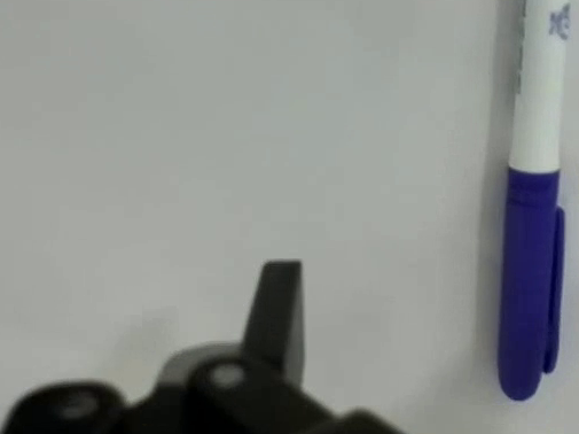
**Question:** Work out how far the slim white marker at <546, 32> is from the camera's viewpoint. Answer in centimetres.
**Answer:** About 19.6 centimetres from the camera.

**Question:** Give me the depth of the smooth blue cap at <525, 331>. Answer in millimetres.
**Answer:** I'd estimate 219 millimetres.

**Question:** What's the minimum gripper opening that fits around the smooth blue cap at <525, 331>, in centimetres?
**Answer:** Around 1.7 centimetres, I'd say.

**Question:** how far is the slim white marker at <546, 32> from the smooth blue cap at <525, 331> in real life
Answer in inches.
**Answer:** I get 3.0 inches.

